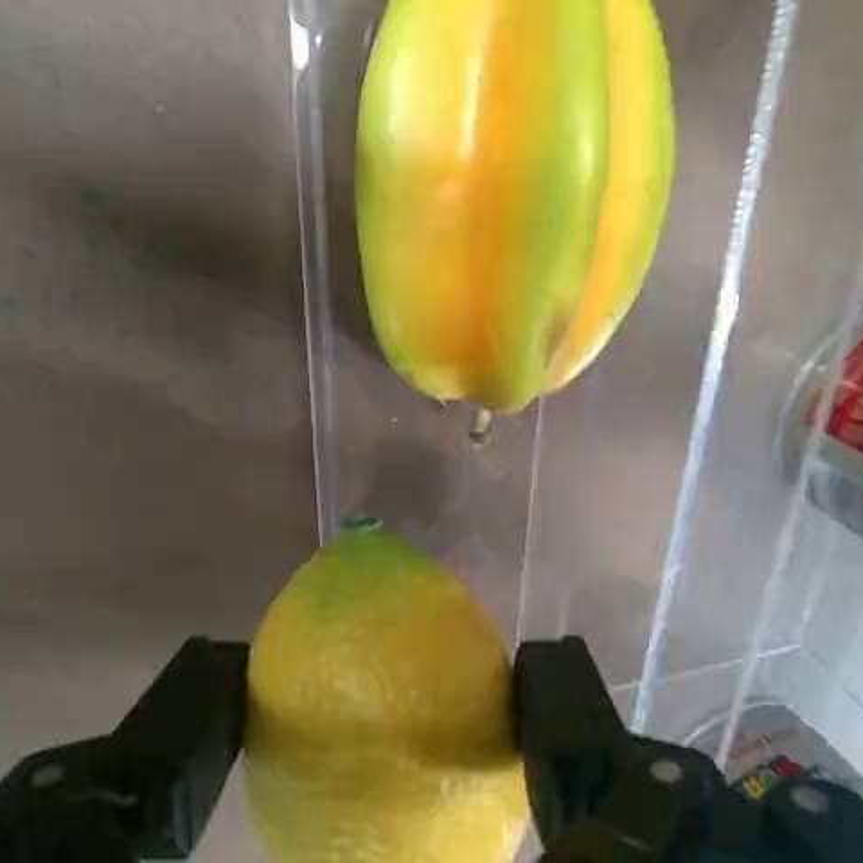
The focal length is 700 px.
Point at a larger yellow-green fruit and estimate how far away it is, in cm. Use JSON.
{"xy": [515, 198], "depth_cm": 13.0}
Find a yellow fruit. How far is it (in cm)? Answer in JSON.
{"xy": [378, 694], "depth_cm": 11.8}
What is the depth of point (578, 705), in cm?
11.4
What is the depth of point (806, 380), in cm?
14.8
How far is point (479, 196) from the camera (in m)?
0.133
